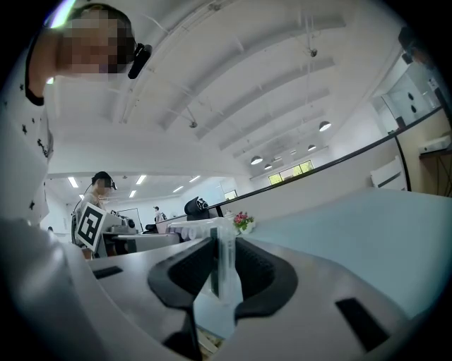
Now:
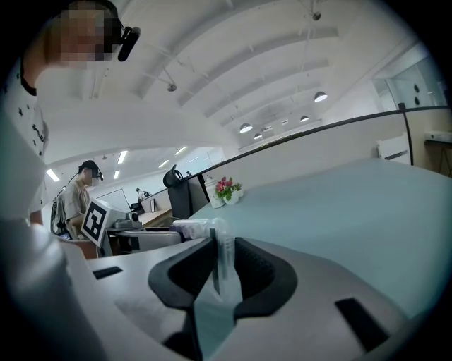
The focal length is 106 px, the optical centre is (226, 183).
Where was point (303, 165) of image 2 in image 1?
[306, 200]
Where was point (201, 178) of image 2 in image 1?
[219, 210]
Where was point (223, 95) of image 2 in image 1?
[236, 130]
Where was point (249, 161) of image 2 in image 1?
[261, 197]
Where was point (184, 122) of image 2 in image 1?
[201, 153]
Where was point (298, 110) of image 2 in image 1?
[305, 139]
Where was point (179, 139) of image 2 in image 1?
[196, 169]
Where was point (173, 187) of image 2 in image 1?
[193, 215]
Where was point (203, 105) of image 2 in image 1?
[218, 139]
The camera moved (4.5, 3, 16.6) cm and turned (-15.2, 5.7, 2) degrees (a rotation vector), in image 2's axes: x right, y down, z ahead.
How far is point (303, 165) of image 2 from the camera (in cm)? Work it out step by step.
In image 1: (306, 200)
Lens distortion: too large to triangulate
Depth by eye ≈ 55.4 cm
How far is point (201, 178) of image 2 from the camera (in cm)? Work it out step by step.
In image 1: (219, 210)
Lens distortion: small
With the camera's turn undone = (219, 210) rotated by (15.2, -5.7, -2) degrees = (209, 182)
Disparity in x = 209 − 201 = 8 px, too small to triangulate
Depth by eye ≈ 94.7 cm
